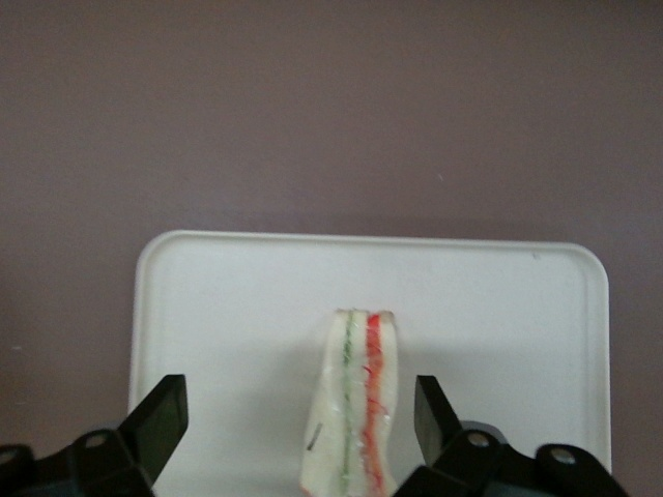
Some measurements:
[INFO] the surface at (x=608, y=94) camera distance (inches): 13
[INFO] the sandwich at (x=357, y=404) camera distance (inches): 11
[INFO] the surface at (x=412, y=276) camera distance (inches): 13
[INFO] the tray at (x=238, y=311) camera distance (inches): 12
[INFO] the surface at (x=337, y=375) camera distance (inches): 11
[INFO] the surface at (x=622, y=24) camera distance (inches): 13
